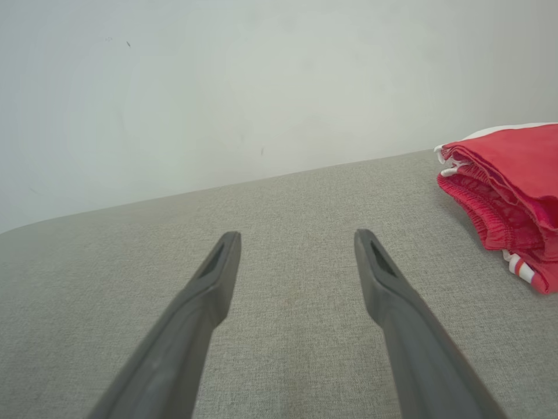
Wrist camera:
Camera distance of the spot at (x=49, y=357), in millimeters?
246 mm.
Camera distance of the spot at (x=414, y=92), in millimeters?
560 mm.
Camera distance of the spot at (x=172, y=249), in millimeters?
340 mm.
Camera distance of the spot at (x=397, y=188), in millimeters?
338 mm.
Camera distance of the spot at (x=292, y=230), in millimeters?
313 mm.
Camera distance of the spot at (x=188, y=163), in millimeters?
685 mm.
